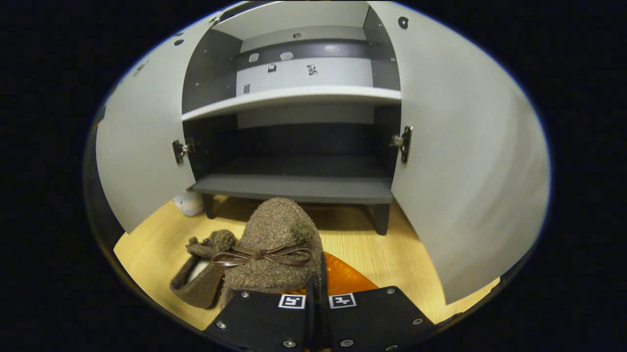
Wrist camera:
Prompt: Judging by depth only, is point 316,106 nearer to the viewer than point 426,205?
Response: nope

Prompt: Does point 301,123 lie farther from the camera than point 414,234?
Response: yep

Prompt: What depth would a depth sensor at the camera report for point 405,84? Reply in plain English.
Response: 15.6cm, roughly.

Prompt: Work out how far point 353,294 is from the camera's viewpoint. Reply in plain English.
Response: Around 6.3cm.

Prompt: Guess how far point 417,111 is from the lens. Reply in plain English.
Response: 15.4cm.

Prompt: In the actual world, point 316,106 is how far from point 301,123? Reply in plain English.
Response: They're about 8.3cm apart.

